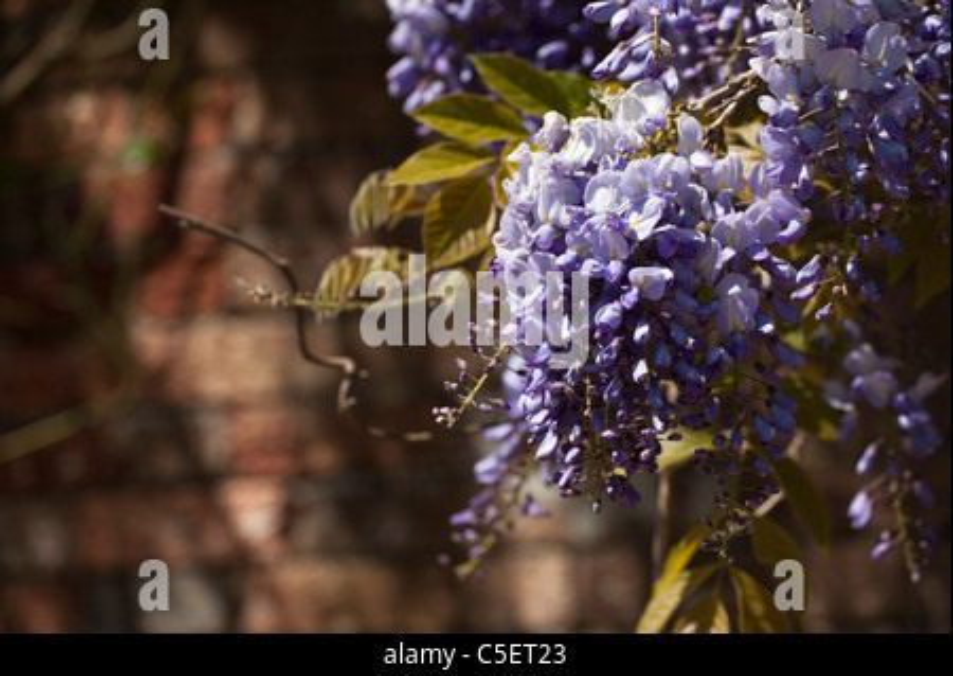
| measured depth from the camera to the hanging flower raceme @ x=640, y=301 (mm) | 799 |
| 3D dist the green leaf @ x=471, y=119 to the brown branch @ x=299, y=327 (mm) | 163 |
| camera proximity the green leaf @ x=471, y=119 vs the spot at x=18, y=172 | green leaf @ x=471, y=119 |
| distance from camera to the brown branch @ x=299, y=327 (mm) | 1026 |
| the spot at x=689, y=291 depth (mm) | 803 |
